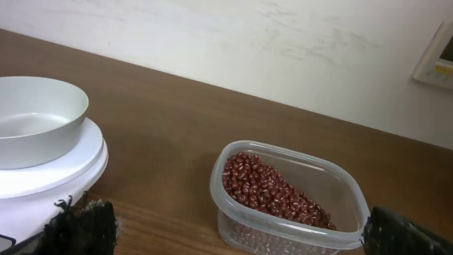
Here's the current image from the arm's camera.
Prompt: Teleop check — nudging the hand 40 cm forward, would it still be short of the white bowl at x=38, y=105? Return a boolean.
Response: false

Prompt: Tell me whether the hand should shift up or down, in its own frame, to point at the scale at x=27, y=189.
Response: To aim directly at the scale at x=27, y=189, the end effector must shift, in its own frame, down.

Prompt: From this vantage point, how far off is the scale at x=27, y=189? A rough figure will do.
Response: The depth is 23 cm.

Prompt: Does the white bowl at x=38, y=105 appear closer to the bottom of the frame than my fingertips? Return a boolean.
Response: False.

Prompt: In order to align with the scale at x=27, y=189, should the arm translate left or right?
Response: Left, judging by the image.

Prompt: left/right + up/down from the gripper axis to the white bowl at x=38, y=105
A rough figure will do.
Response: It's 25 cm to the left and 4 cm down.

